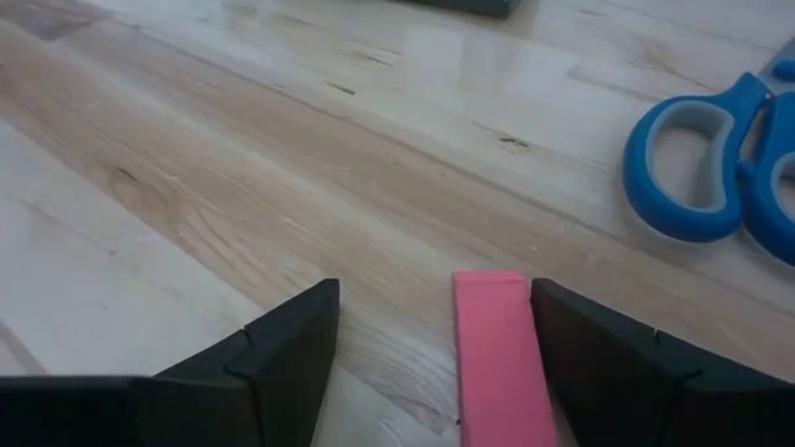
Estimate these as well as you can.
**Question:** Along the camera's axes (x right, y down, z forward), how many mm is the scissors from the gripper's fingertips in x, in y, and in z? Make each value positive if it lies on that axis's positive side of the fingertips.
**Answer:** (82, -51, 7)

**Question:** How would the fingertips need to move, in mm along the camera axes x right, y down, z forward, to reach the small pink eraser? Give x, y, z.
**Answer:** (10, 15, -30)

